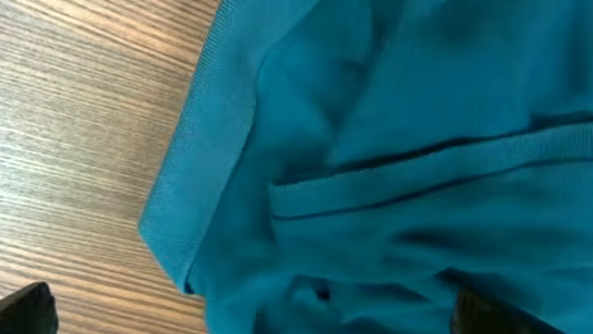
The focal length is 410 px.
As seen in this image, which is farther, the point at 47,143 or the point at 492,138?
the point at 492,138

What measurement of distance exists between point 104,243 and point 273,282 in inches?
3.73

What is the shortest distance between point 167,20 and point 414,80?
11.2 cm

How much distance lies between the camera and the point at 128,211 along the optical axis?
20.9cm

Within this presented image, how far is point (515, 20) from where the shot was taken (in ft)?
0.597

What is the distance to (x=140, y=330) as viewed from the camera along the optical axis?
9.73 inches

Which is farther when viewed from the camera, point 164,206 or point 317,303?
point 317,303

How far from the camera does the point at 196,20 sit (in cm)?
17.4

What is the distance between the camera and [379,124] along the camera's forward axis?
19.6 centimetres

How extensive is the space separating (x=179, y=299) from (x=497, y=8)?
223 mm

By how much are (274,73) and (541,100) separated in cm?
13.0

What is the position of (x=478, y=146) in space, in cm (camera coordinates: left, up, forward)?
(-8.8, 1.0, 20.8)

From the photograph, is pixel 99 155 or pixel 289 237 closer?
pixel 99 155

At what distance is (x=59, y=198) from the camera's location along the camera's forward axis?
0.650 feet

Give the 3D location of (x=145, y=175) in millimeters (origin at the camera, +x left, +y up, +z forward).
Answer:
(77, -5, 202)

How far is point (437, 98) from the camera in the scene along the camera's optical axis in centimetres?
19.3

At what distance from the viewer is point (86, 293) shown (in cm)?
22.7

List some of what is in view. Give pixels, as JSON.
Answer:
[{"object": "ribbed band", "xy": [446, 158]}]
